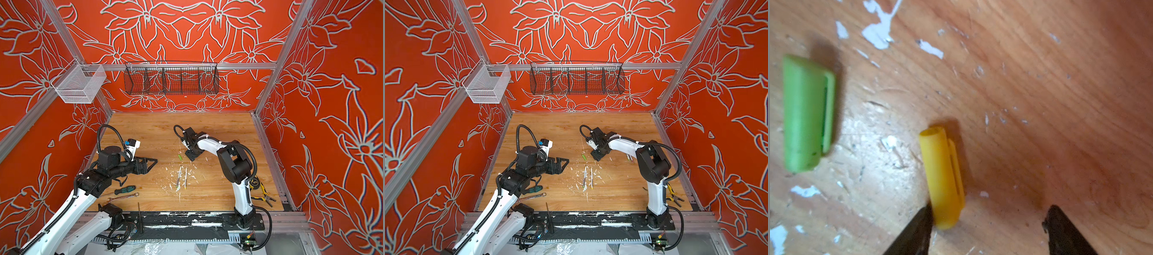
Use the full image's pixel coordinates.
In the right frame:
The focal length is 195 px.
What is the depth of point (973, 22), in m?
0.079
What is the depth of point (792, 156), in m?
0.075
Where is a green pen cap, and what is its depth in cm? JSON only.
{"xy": [805, 114], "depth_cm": 7.3}
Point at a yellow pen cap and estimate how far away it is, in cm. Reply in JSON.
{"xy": [942, 177], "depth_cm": 8.4}
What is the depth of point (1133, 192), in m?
0.105
